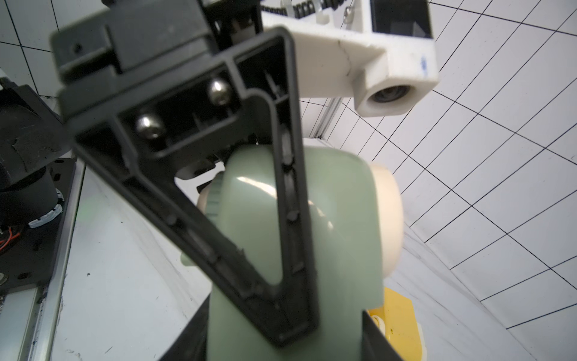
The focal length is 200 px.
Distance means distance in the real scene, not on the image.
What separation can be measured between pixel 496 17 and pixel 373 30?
0.620 m

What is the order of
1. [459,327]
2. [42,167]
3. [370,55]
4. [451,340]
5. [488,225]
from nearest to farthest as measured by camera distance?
[370,55]
[42,167]
[451,340]
[459,327]
[488,225]

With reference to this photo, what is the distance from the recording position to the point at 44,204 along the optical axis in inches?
9.27

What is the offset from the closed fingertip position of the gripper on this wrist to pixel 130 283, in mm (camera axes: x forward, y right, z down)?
(152, -184, 67)

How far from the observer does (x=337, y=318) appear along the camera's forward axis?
64mm

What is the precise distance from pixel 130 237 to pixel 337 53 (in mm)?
331

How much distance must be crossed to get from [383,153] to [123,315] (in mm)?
707

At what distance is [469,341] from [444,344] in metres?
0.073

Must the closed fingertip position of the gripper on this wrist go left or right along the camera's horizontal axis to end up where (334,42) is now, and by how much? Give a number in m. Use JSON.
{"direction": "right", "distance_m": 0.023}

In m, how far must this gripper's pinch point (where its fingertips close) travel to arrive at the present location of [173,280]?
0.233

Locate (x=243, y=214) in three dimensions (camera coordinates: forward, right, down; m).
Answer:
(0.065, -0.012, 0.010)

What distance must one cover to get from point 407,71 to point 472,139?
1.833 feet

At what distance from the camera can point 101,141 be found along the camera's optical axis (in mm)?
57

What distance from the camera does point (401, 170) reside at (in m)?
0.614

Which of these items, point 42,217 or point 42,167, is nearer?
point 42,167

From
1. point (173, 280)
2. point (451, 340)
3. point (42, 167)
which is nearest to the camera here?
point (42, 167)

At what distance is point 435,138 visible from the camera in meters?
0.542

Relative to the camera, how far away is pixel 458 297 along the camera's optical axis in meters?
0.447

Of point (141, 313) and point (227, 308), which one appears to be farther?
point (141, 313)

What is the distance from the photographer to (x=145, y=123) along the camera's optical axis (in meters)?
0.057

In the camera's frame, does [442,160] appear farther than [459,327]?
Yes

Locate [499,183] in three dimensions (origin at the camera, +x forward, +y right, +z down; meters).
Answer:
(0.446, 0.487, 0.006)

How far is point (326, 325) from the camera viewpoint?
0.064 meters

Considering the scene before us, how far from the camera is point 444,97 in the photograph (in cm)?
52.3

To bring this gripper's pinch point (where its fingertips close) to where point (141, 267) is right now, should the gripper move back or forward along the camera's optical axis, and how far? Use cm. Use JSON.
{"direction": "forward", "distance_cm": 16.8}

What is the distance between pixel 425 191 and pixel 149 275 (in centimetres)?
65.6

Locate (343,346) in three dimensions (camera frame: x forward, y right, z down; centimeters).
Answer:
(6.4, 2.0, 4.9)
